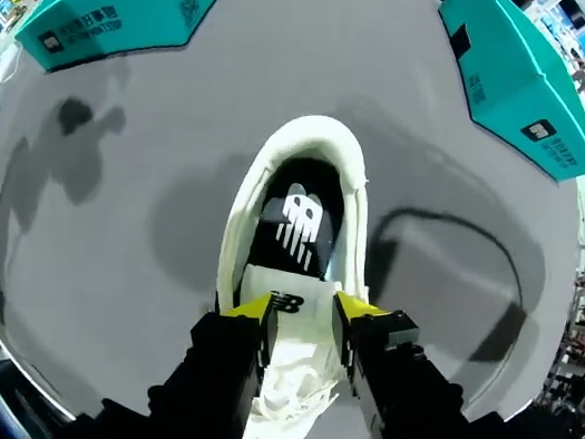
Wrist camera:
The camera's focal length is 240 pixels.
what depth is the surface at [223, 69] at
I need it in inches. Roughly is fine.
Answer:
9
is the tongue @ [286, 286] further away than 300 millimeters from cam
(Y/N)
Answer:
N.
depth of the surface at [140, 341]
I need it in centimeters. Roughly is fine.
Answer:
19
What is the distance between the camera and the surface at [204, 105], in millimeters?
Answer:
214
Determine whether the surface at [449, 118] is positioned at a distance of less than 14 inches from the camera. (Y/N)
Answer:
Y.
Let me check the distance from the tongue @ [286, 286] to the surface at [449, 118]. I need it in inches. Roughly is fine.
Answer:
11
